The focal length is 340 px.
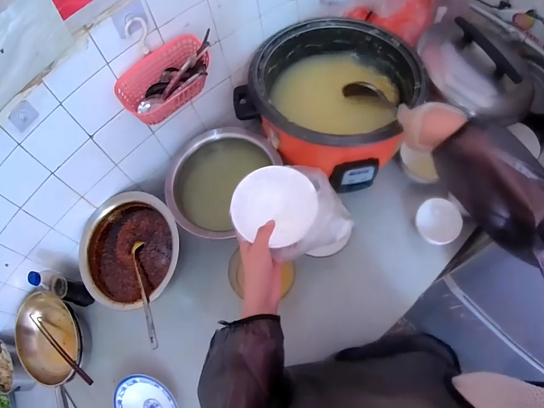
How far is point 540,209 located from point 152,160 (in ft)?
2.465

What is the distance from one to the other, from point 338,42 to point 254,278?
63.5 cm

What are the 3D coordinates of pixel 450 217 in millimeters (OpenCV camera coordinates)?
(408, 36, 692)

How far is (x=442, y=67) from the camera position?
2.287 ft

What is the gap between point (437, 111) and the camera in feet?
1.235

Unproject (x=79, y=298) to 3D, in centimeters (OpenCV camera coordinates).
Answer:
(-50.5, 24.2, 73.3)

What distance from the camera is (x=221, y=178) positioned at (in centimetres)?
79.3

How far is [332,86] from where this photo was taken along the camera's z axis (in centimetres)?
72.4

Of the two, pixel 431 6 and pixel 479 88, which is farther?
pixel 431 6

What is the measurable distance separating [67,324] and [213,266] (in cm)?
44.6

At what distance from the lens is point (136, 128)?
661 millimetres

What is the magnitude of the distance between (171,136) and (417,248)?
0.637 m

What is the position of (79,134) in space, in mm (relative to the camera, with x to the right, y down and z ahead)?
(-383, -128, 567)

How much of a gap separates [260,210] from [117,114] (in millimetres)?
355

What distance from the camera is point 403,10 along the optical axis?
754mm

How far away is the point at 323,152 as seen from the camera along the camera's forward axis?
65.4 cm

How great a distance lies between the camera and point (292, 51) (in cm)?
74.6

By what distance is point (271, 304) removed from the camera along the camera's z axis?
1.478ft

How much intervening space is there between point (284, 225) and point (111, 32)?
0.436m
